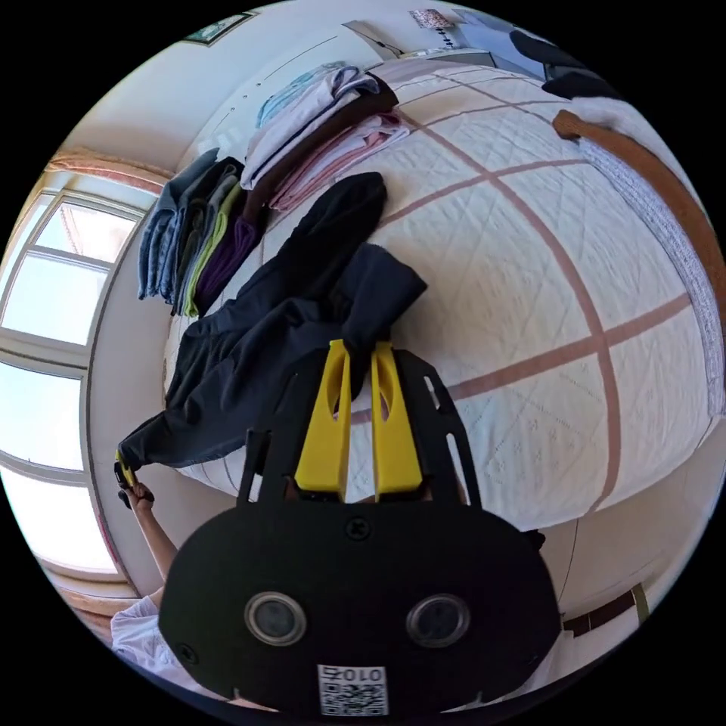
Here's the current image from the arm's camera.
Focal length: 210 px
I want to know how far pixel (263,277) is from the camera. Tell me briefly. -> In this image, the depth of pixel (263,277) is roughly 22.6 cm.
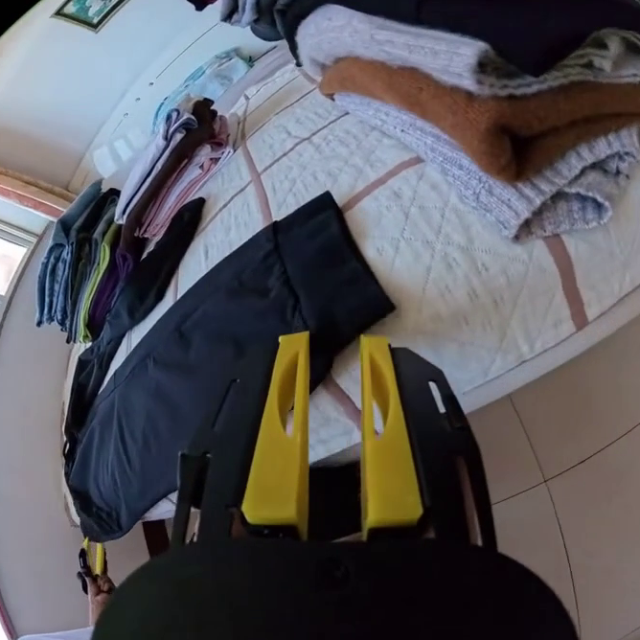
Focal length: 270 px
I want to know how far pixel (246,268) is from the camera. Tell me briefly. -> In this image, the depth of pixel (246,268) is roughly 25.3 cm.
